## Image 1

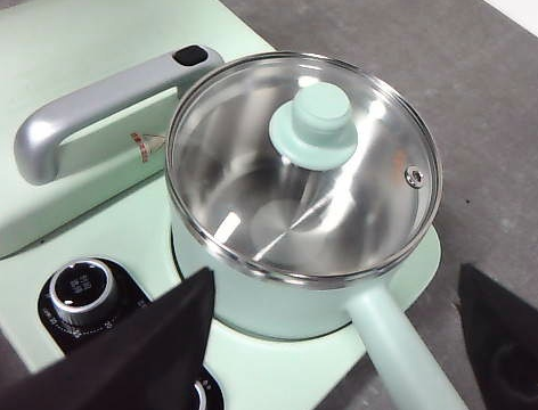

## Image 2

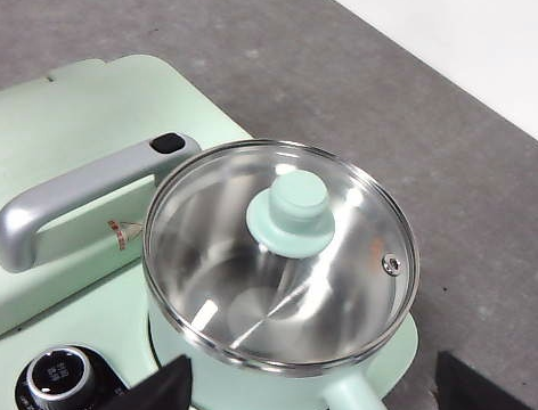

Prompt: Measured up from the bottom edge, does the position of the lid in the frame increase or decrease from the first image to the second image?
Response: decrease

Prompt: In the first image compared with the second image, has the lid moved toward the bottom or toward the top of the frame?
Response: toward the top

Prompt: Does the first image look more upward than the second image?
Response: no

